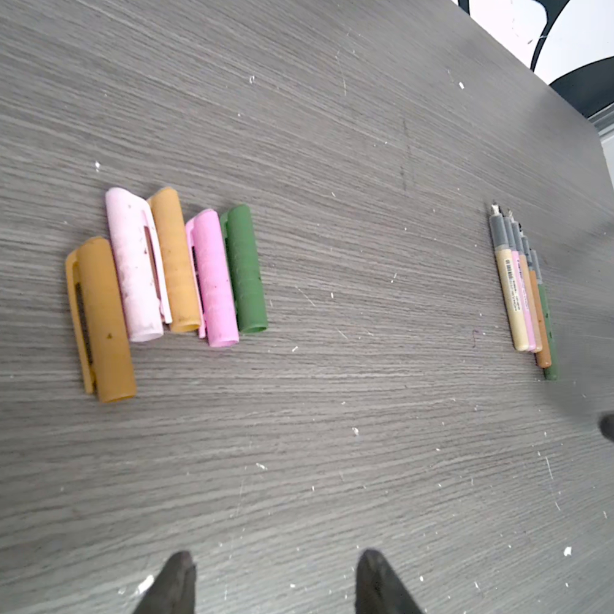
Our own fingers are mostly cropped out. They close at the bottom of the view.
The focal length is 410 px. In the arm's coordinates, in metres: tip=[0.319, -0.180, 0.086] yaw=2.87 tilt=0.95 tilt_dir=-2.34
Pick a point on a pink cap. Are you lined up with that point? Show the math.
Pink cap: pixel (219, 319)
Going straight down, the gripper lands at: (157, 547)
Gap right in the picture: about 0.015 m
Gap up in the picture: about 0.084 m
Picture right, in the arm's axes = (cos(yaw), sin(yaw)) = (cos(2.87), sin(2.87)) = (-0.963, 0.268)
Picture up, in the arm's axes = (-sin(yaw), cos(yaw)) = (-0.268, -0.963)
Move = gap right * picture right + gap up * picture up = 0.015 * (-0.963, 0.268) + 0.084 * (-0.268, -0.963) = (-0.037, -0.077) m
New position = tip + move = (0.319, -0.180) + (-0.037, -0.077) = (0.282, -0.257) m
Distance to move = sqrt((-0.037)^2 + (-0.077)^2) = 0.085 m
Lined up (within 0.02 m)? 0.085 >= 0.02, so no
